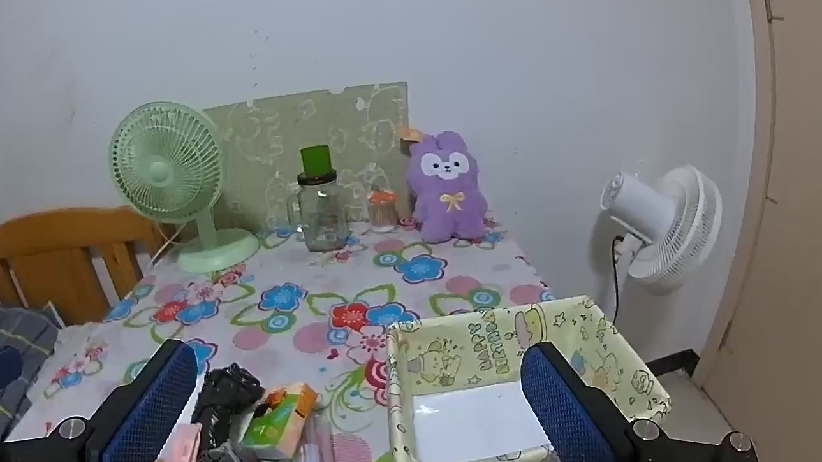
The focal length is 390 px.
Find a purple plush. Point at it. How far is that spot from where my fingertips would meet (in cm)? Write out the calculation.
Where the fingertips would meet: at (361, 341), depth: about 12.9 cm
Purple plush: at (451, 206), depth: about 68.2 cm
Ahead = object depth - fingertip depth = 68.2 - 12.9 = 55.3 cm
Right of the fingertips: about 16.4 cm
Down from the fingertips: about -8.4 cm
Total distance = sqrt(ahead^2 + right^2 + down^2) = sqrt(55.3^2 + 16.4^2 + (-8.4)^2) = 58.3 cm
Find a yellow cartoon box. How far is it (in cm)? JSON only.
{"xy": [472, 453], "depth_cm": 28.8}
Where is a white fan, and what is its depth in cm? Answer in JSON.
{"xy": [671, 220], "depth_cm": 61.1}
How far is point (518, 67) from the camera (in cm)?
71.4
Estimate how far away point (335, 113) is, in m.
0.768
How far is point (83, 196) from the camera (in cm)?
83.2
